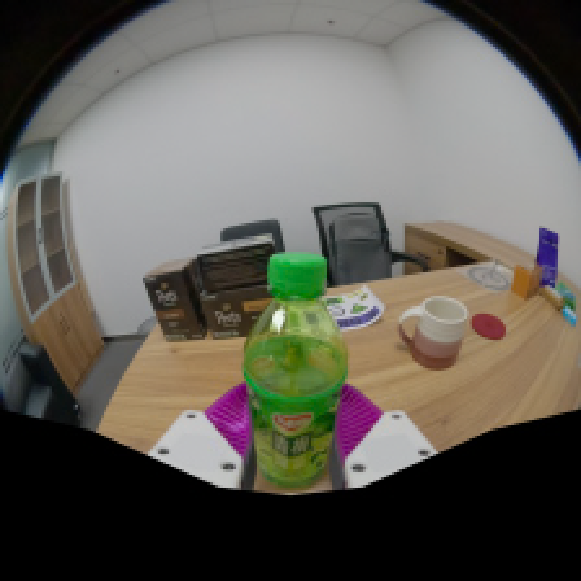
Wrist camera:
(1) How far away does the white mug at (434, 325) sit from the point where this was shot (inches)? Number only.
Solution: 9.8
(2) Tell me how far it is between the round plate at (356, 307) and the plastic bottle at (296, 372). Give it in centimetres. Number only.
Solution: 38.7
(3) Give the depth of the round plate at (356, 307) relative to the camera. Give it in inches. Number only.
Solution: 17.9
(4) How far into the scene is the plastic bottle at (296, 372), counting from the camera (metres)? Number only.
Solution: 0.092
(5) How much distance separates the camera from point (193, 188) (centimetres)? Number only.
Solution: 134.3
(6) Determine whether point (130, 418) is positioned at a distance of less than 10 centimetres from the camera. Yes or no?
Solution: No
